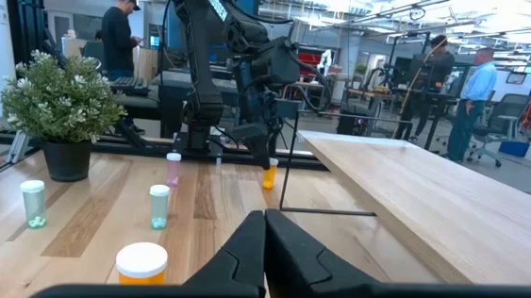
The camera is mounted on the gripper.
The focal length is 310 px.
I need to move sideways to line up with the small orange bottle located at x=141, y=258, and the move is 9.5 cm to the left.
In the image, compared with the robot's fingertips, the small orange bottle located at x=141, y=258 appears lower.
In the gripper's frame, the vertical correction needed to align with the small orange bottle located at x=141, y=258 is 11.2 cm down.
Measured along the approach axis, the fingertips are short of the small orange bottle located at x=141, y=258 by 13.3 cm.
